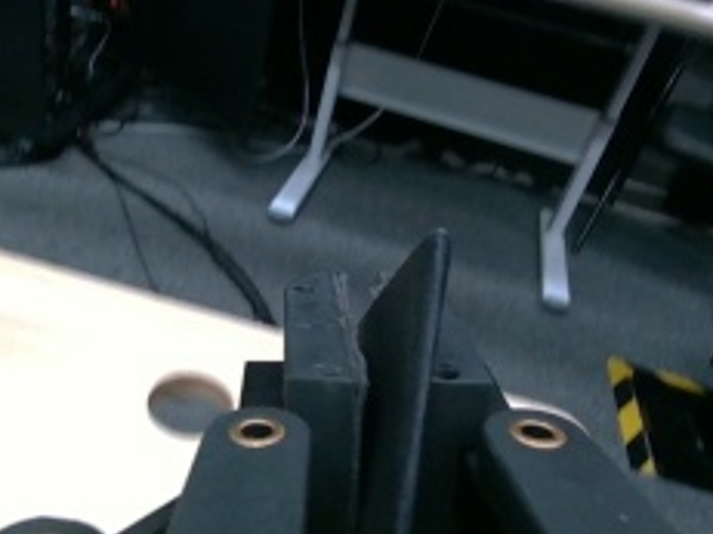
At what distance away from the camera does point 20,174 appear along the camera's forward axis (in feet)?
5.405

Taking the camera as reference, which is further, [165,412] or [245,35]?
[245,35]

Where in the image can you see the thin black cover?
(415,359)

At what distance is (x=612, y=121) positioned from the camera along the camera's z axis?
1785 millimetres

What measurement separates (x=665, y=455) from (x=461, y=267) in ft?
2.120

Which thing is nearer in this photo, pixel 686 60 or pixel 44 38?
pixel 44 38

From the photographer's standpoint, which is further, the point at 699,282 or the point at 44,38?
the point at 699,282

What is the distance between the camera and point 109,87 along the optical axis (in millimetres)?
1947

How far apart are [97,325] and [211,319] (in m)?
0.074

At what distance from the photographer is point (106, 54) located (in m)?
1.976

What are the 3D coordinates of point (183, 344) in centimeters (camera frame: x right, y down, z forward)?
(-11.0, 4.9, 41.6)

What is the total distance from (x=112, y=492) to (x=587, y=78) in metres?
1.788

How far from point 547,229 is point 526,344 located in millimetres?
525

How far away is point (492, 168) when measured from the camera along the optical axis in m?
2.278

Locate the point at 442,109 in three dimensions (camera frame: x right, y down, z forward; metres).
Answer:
(0.236, -0.438, 1.906)

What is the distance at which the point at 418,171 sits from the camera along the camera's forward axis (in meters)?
2.197

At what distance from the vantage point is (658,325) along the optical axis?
5.782 feet

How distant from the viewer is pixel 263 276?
1.544 metres
